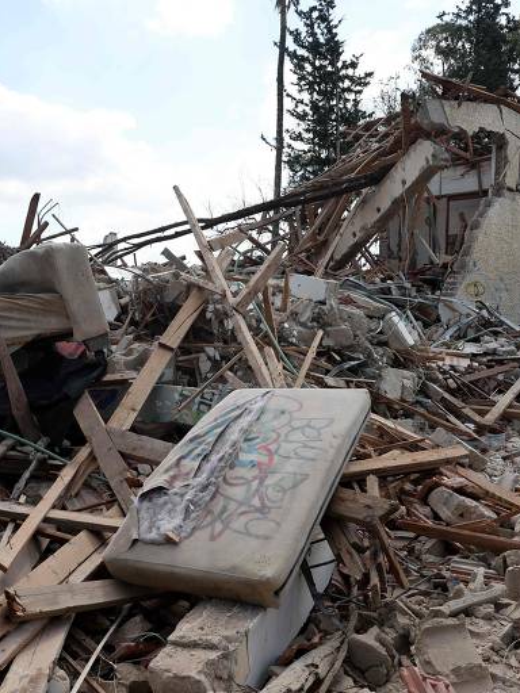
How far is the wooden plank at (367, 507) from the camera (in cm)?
361.7
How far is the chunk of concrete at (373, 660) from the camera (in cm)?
304.7
